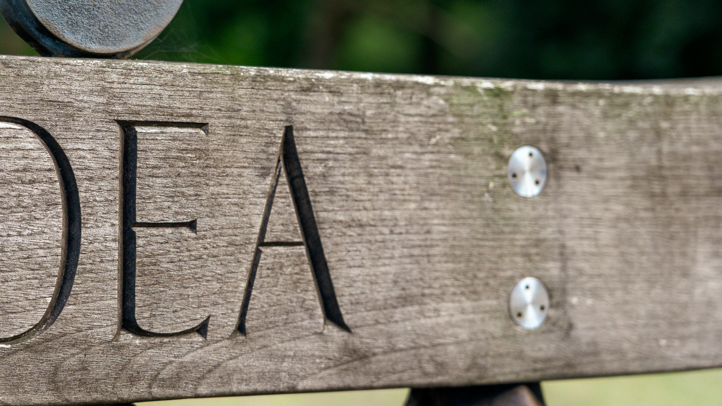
does the camera sit more than 7 in from the carved letter a at column 306, row 231 Answer: Yes.
Is it point column 168, row 300 or point column 679, row 342 that's farther from the camera? Answer: Point column 679, row 342.
Work out how far point column 679, row 342 is from the carved letter a at column 306, row 231. No need to be exact. Answer: 6 in.
Point column 645, row 184 — depth? No need to be exact. Answer: 17 in.
From the camera, how far is point column 637, row 264? No need to be exact. Answer: 17 in.
